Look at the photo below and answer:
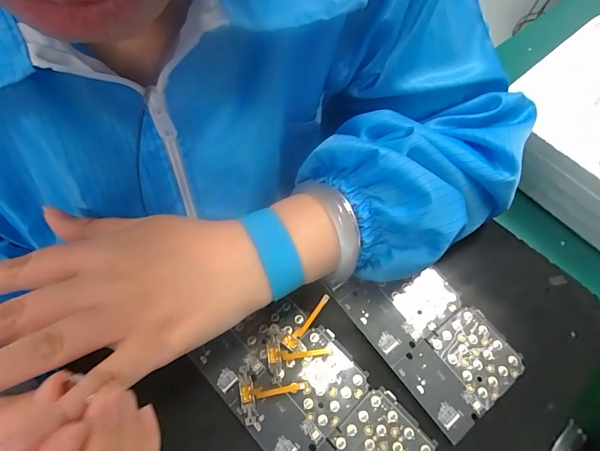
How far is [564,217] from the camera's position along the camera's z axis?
13.70 inches

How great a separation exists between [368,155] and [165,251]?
0.410 feet

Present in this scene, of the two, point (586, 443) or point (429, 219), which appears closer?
point (429, 219)

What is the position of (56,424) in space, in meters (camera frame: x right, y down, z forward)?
(-0.086, 0.070, 0.126)

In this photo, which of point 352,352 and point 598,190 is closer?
point 352,352

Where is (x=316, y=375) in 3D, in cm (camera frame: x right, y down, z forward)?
(1.1, 10.1, 23.9)

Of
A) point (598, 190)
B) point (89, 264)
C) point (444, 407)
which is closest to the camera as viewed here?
point (89, 264)

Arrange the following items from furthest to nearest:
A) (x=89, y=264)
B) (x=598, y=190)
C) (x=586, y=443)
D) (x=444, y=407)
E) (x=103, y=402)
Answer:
1. (x=598, y=190)
2. (x=586, y=443)
3. (x=444, y=407)
4. (x=89, y=264)
5. (x=103, y=402)

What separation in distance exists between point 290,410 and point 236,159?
0.547 feet

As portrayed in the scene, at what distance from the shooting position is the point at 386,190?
0.706 feet

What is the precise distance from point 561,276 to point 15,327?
1.182ft

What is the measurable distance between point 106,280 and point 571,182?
37.0 cm

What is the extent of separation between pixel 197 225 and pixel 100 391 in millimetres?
89

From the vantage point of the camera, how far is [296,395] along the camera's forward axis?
235 millimetres

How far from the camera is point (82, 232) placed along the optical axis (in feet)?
0.647

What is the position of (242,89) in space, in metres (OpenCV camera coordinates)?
(-0.034, -0.079, 0.208)

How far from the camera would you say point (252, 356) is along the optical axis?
0.807ft

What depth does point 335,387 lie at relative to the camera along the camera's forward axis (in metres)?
0.236

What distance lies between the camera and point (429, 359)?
0.244 m

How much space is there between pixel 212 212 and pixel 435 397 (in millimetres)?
194

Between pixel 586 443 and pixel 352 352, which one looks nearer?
pixel 352 352

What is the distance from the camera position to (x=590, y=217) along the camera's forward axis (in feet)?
1.071

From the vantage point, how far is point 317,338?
25.0 cm
